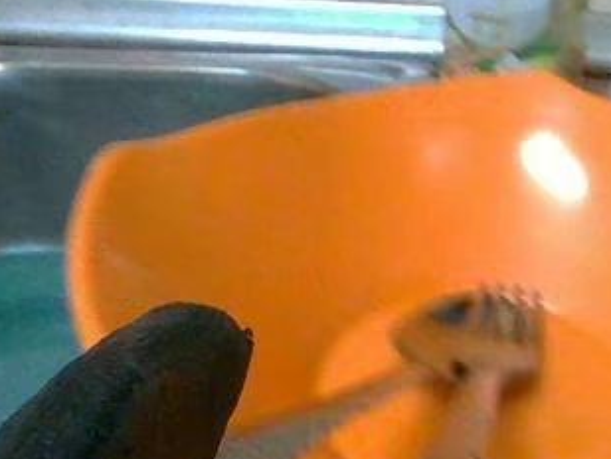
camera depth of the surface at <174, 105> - 527 mm
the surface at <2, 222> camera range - 572 mm
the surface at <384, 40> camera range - 529 mm
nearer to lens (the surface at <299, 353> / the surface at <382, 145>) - The surface at <299, 353>
